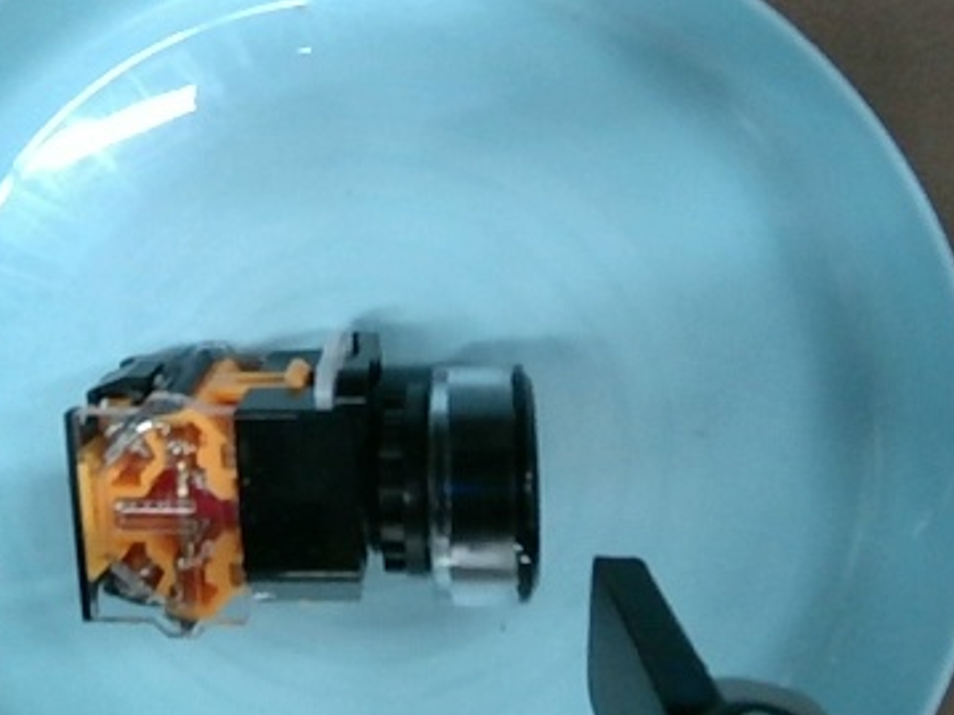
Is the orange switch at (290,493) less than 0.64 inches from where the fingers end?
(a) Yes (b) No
b
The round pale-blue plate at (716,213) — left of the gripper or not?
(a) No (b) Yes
a
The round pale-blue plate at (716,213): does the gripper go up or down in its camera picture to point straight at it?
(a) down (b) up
b
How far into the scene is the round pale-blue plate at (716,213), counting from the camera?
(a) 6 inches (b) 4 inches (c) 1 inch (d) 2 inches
a
